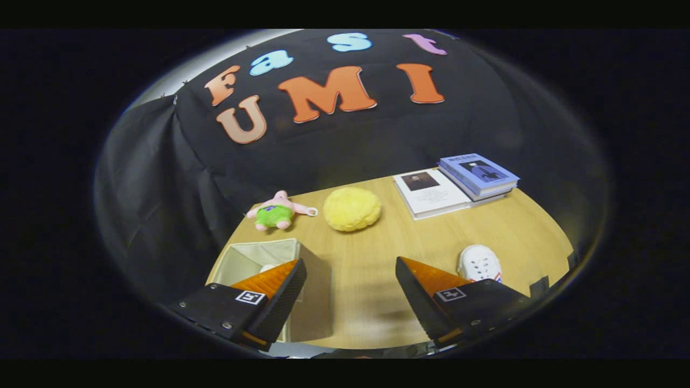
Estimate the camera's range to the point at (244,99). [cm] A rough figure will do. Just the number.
59
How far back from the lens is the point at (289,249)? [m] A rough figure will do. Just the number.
0.30
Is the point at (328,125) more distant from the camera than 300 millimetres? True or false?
True
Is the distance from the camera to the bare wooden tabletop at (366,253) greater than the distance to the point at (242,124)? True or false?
False
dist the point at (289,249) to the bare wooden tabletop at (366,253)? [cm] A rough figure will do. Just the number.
18
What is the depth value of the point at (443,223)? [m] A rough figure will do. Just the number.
0.42
